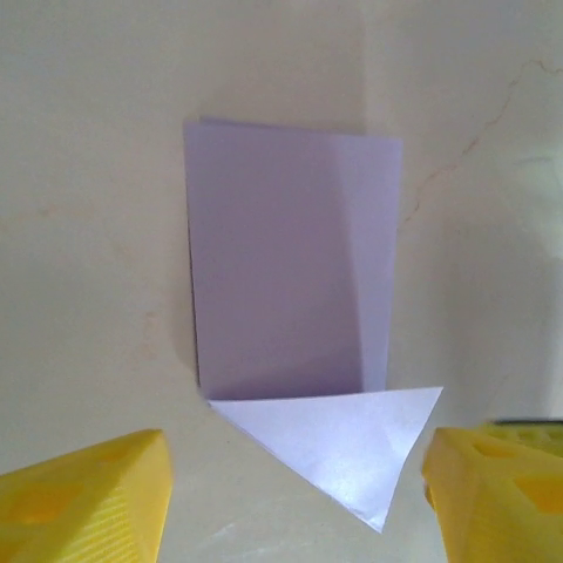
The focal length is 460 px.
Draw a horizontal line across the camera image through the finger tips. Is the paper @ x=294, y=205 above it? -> yes
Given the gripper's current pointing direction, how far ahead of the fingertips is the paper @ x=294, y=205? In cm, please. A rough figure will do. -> 10 cm
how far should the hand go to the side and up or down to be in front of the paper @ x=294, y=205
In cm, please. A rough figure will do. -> left: 0 cm, up: 2 cm
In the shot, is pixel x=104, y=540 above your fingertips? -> no
